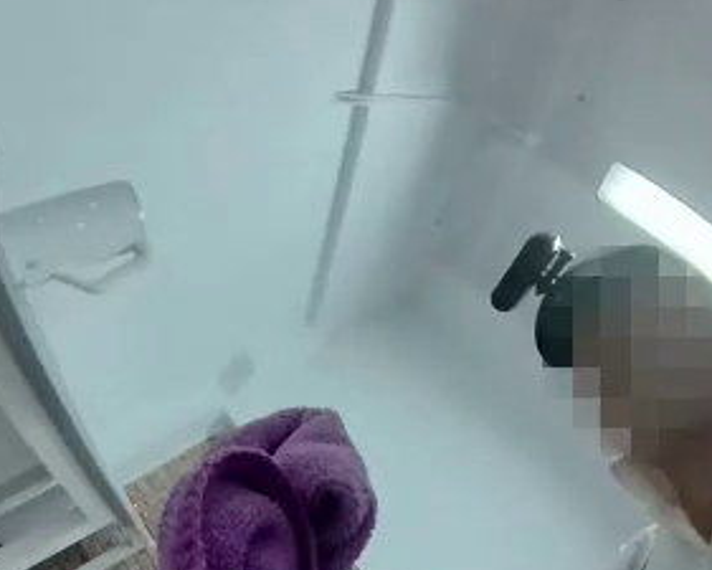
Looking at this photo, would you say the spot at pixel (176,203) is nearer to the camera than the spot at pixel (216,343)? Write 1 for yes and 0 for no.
1

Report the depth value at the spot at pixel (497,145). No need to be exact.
Approx. 2.4 m

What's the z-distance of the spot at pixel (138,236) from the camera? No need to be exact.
Approx. 0.6 m

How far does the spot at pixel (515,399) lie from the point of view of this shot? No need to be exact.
Approx. 2.6 m

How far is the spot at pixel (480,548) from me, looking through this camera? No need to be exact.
Approx. 1.6 m

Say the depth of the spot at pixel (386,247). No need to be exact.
Approx. 2.4 m

